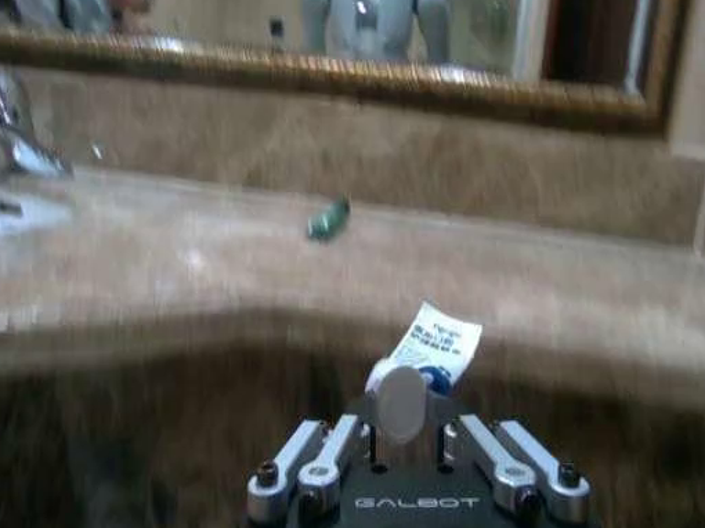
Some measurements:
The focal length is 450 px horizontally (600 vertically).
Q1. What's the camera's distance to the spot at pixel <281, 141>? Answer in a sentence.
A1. In this image, the depth of the spot at pixel <281, 141> is roughly 77.8 cm.

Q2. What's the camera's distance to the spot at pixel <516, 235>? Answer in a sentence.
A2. In this image, the depth of the spot at pixel <516, 235> is roughly 69.2 cm.

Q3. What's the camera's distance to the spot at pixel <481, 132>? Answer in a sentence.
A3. In this image, the depth of the spot at pixel <481, 132> is roughly 72.3 cm.

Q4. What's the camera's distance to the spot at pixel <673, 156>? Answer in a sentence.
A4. In this image, the depth of the spot at pixel <673, 156> is roughly 68.2 cm.

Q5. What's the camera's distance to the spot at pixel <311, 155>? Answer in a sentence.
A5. In this image, the depth of the spot at pixel <311, 155> is roughly 77.3 cm.

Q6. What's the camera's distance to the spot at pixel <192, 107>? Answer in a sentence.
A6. In this image, the depth of the spot at pixel <192, 107> is roughly 79.2 cm.

